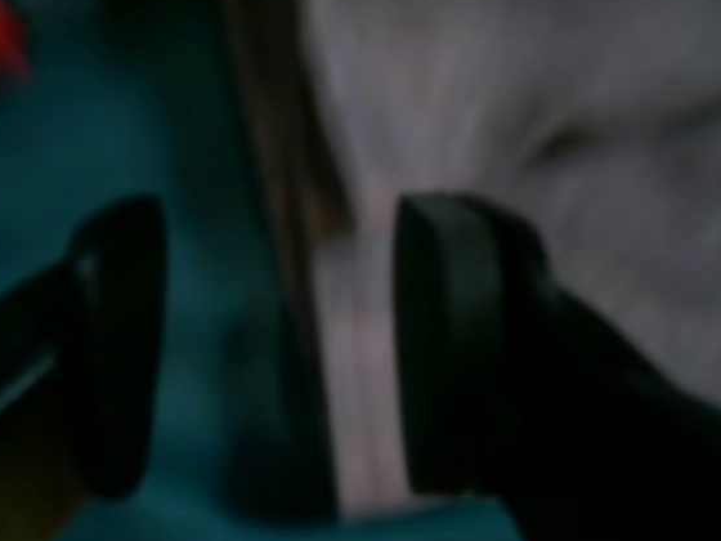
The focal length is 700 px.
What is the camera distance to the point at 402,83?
0.501ft

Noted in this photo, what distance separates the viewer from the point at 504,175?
0.163 m

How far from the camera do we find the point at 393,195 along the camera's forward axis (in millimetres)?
156

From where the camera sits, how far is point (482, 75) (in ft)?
0.517

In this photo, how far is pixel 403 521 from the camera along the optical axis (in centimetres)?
17.0

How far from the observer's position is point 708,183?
170 millimetres

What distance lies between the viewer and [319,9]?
0.467 feet

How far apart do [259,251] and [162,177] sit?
0.027 metres

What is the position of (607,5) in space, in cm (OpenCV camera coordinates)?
(5.3, -5.7, 15.9)

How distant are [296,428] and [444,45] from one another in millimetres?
93

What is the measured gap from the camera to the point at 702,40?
163 millimetres

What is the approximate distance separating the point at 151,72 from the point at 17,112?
0.030m

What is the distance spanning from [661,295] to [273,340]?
0.092 metres

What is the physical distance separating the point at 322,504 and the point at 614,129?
0.365ft

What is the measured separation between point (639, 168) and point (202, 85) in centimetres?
10.1

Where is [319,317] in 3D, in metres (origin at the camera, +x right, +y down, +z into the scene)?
(-0.010, 0.011, 0.159)

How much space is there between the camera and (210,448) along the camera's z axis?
0.543 feet

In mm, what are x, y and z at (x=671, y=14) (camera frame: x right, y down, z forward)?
(67, -55, 161)
